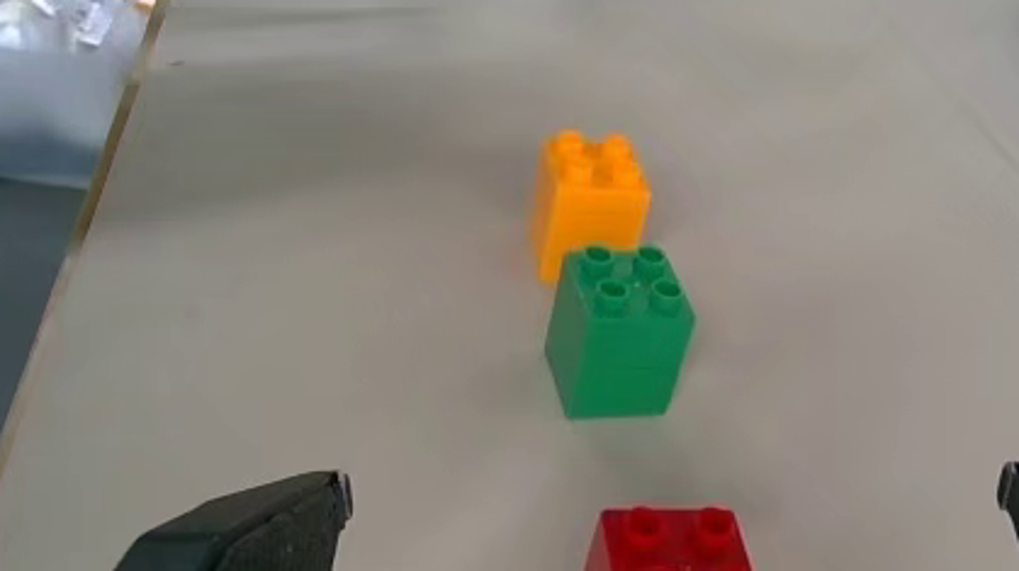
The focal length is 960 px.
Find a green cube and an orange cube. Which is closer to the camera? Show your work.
Green cube: pixel (621, 324), depth ≈ 26.3 cm
Orange cube: pixel (594, 198), depth ≈ 30.7 cm
Compare the depths: 26.3 < 30.7
Answer: green cube
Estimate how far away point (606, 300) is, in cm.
26.1
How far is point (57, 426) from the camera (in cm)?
24.0
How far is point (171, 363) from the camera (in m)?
0.264
